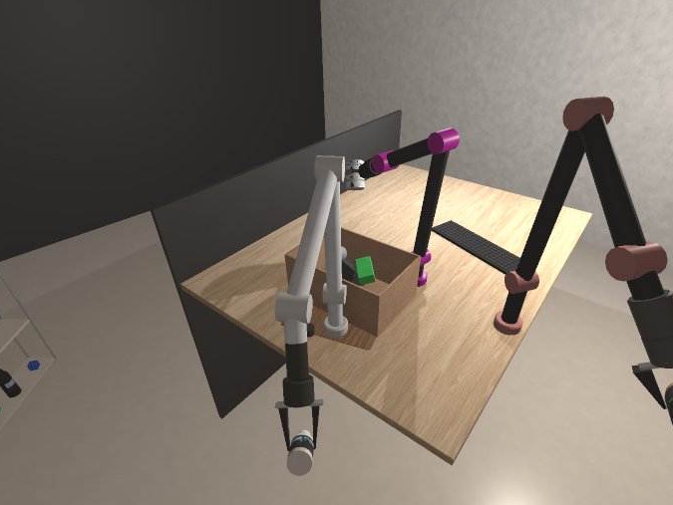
[INFO] the keyboard at (x=478, y=246) depth from viewpoint (m): 1.6
[INFO] camera-to-block at (x=365, y=270) distance (m): 1.3
[INFO] the can at (x=355, y=176) vs pixel (x=372, y=226) farther: pixel (x=372, y=226)
[INFO] pixel (x=217, y=356) depth (m): 1.8
[INFO] the keyboard at (x=478, y=246) ↔ pixel (x=388, y=323) distance (m): 0.6
[INFO] pixel (x=315, y=302) z distance from camera (m): 1.4
